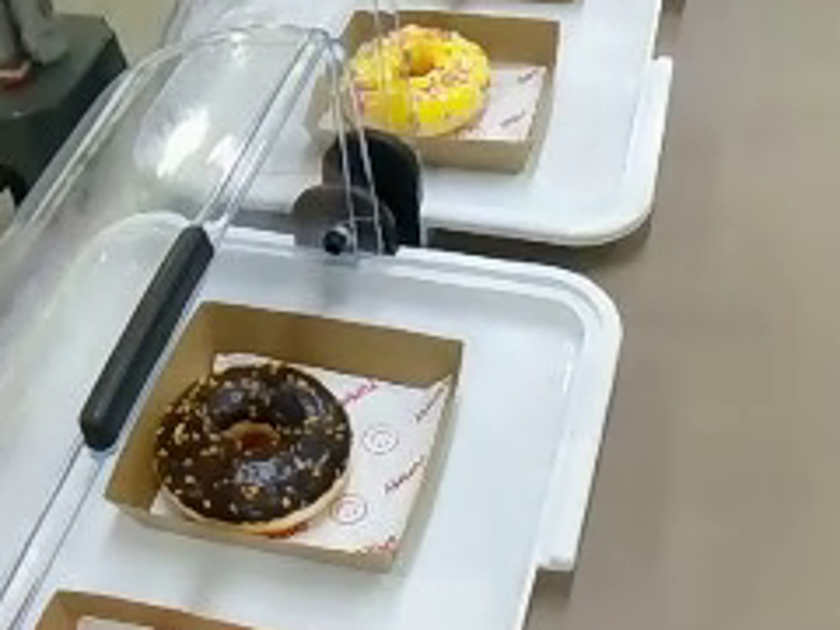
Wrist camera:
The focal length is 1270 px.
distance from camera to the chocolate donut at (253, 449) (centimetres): 58.7
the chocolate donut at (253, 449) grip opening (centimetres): 9.2
